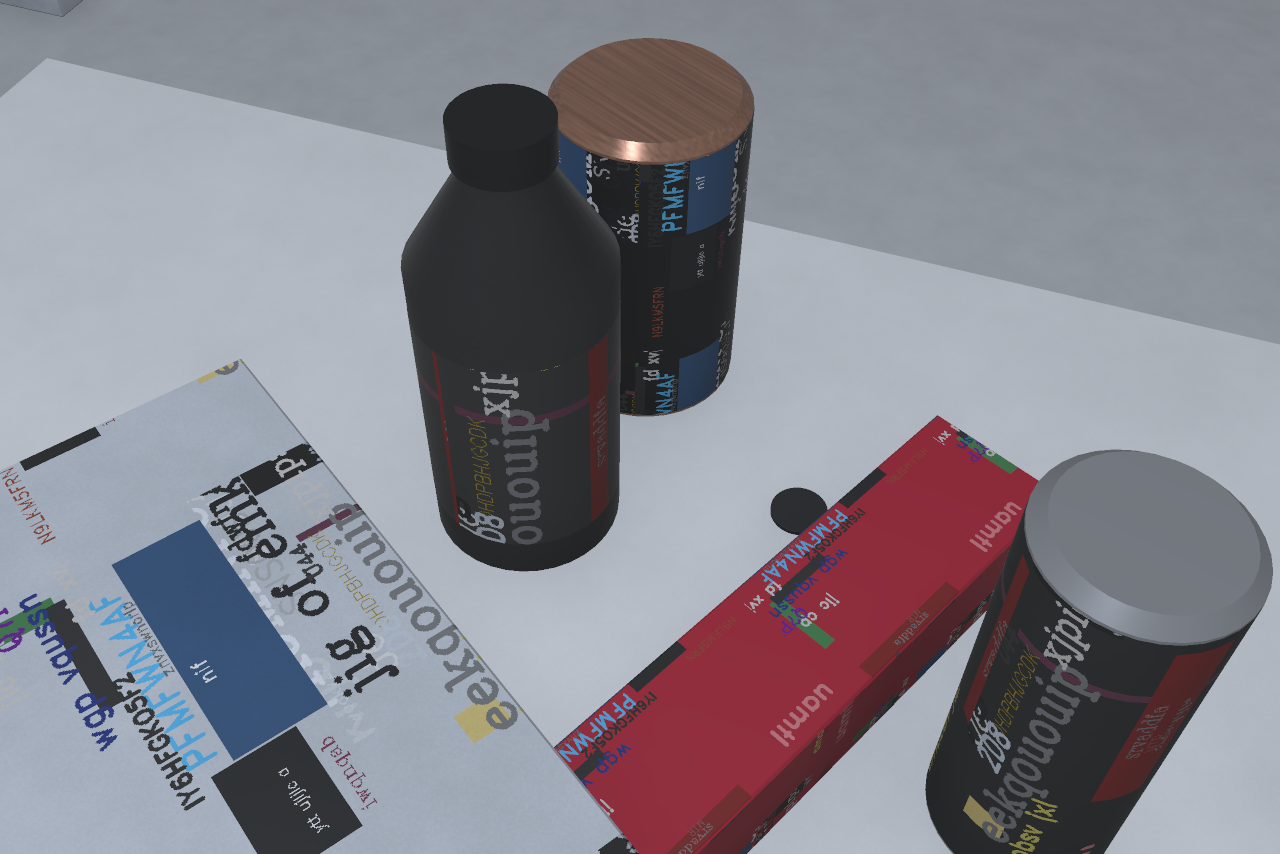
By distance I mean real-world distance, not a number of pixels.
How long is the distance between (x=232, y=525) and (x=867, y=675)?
0.18 meters

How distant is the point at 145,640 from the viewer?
13.82 inches

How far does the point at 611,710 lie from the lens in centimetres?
36.4

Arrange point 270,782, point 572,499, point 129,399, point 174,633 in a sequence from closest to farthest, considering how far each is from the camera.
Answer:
point 270,782
point 174,633
point 572,499
point 129,399

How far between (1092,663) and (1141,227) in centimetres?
141.8

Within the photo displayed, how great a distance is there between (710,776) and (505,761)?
5.8 centimetres

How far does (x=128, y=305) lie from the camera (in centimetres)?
52.5

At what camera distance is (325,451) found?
475 mm

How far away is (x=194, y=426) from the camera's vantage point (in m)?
0.40

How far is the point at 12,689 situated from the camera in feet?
1.12

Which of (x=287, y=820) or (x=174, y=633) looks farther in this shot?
(x=174, y=633)

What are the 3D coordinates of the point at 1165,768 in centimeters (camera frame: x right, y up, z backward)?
(15.8, -10.3, -39.7)

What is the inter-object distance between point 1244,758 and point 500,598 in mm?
235

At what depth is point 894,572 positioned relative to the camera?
39.7cm

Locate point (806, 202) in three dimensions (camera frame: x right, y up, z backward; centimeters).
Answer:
(20.2, 27.2, -160.2)

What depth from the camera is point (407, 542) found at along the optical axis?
1.472ft

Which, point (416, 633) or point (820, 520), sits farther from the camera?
point (820, 520)
